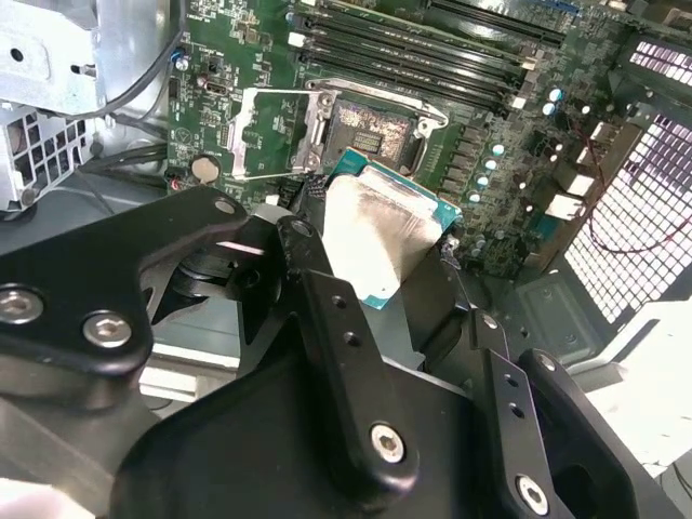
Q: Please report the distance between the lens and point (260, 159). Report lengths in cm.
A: 32.3 cm.
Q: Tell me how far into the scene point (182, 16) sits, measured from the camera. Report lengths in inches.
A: 10.2 in.
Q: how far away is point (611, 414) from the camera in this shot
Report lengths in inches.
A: 10.1 in.
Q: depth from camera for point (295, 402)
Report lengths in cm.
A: 7.0 cm.
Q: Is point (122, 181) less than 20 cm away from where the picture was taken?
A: No.
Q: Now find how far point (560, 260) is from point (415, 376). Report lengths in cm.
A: 28.1 cm.
